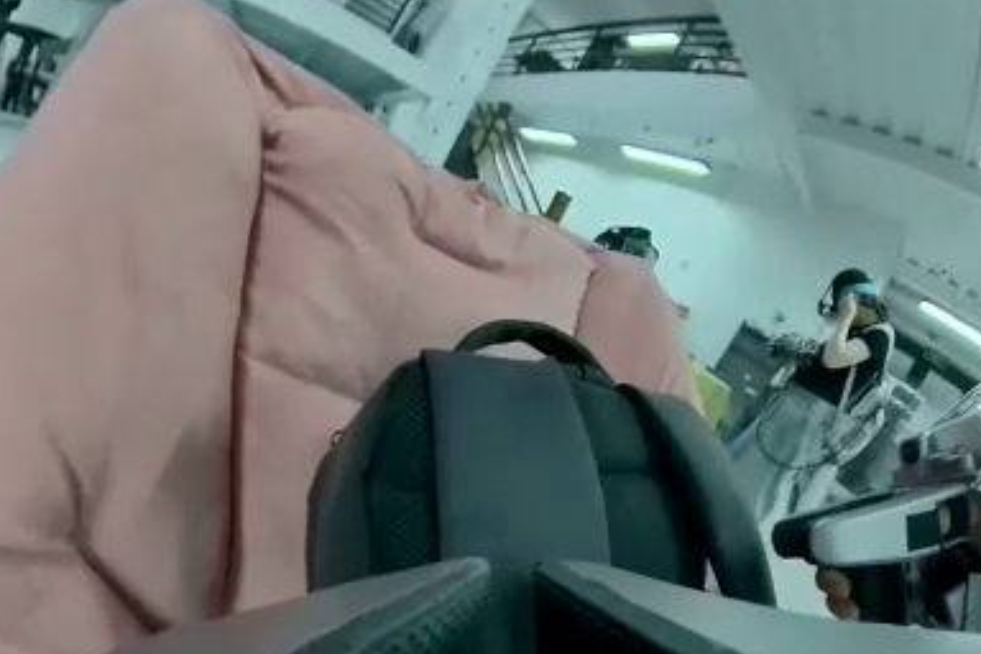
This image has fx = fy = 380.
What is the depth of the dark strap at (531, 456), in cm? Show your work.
True size ≈ 6.3 cm
Endpoints: (435, 464), (591, 452)
Apparent size = √((591 − 435)² + (464 − 452)²) = 156 px
Depth = focal length × true size / apparent size = 380 × 6.3 / 156 = 15.3 cm
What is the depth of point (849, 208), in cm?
284.5
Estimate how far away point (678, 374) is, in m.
0.471
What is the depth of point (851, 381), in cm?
131.2
